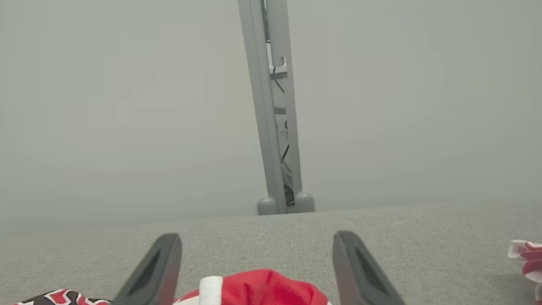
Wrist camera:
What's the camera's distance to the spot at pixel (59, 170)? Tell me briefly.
The camera sees the spot at pixel (59, 170) at a depth of 76.2 cm.
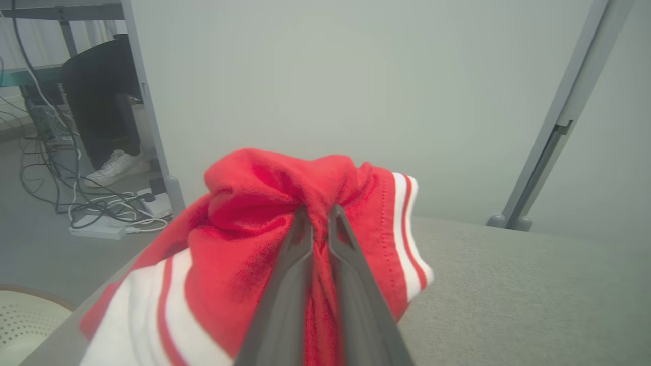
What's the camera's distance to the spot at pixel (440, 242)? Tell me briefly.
The camera sees the spot at pixel (440, 242) at a depth of 35.2 cm.
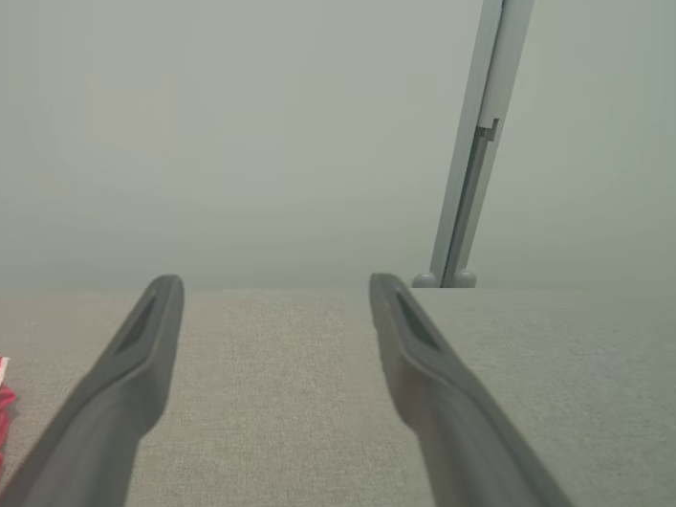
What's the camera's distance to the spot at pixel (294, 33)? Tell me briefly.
The camera sees the spot at pixel (294, 33) at a depth of 63.6 cm.
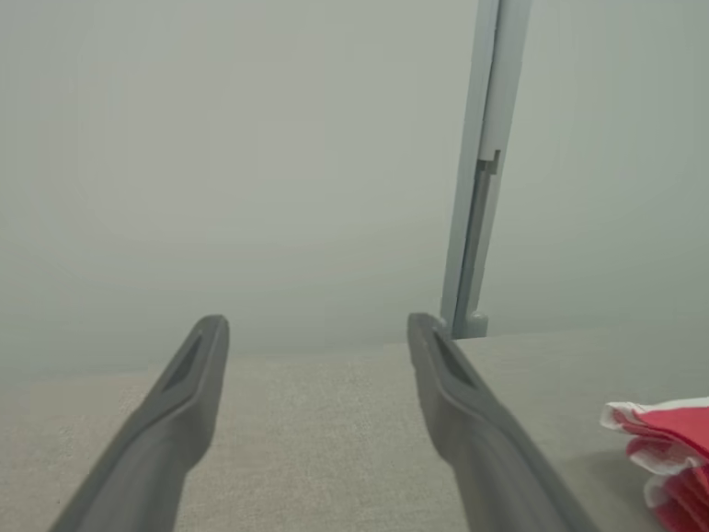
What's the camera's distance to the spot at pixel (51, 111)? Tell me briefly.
The camera sees the spot at pixel (51, 111) at a depth of 50.3 cm.
